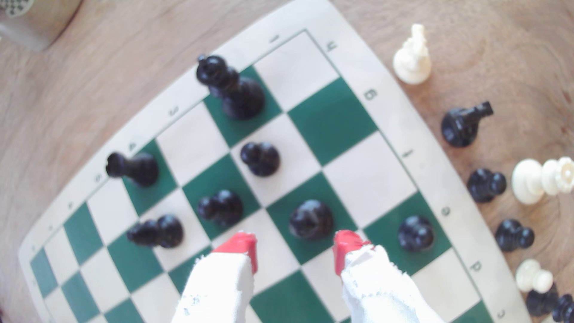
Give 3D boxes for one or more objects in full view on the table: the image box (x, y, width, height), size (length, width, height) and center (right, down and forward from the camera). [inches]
white chess piece: [515, 259, 39, 34], [0.7, 0.6, 1.2], [5.3, 2.5, 5.9] in
white chess piece: [393, 24, 38, 61], [0.8, 0.7, 1.5], [2.6, -2.1, 6.9] in

